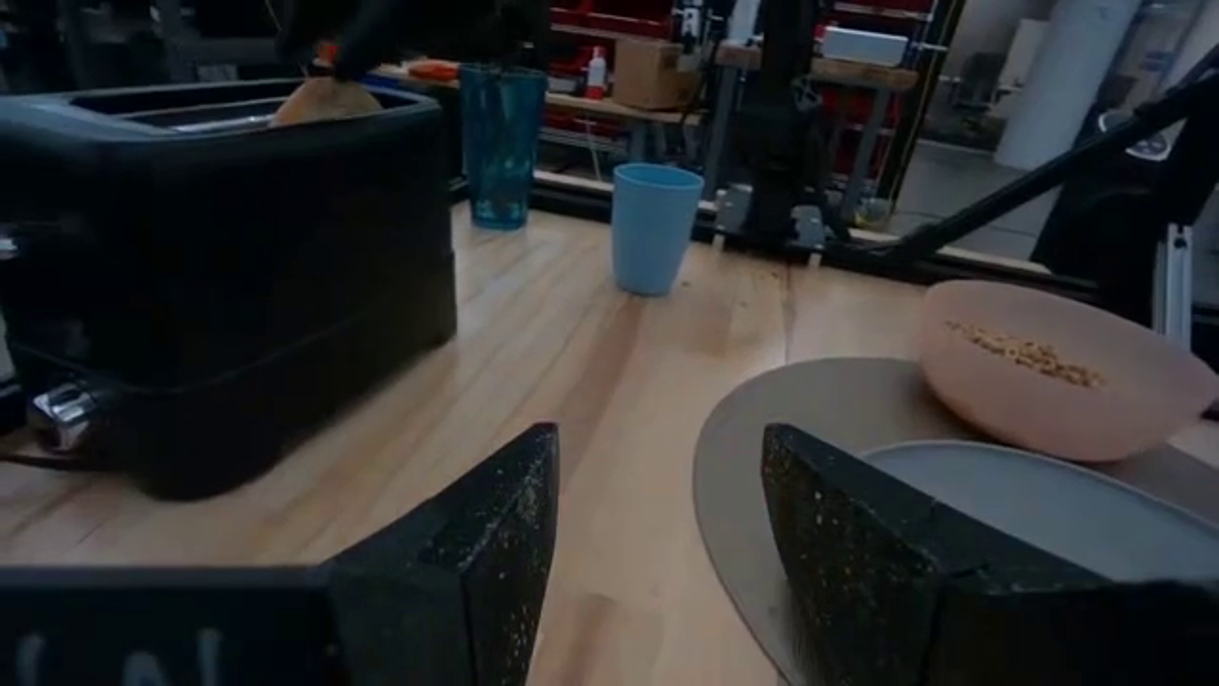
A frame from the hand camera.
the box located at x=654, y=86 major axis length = 33 cm.
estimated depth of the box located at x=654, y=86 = 232 cm.
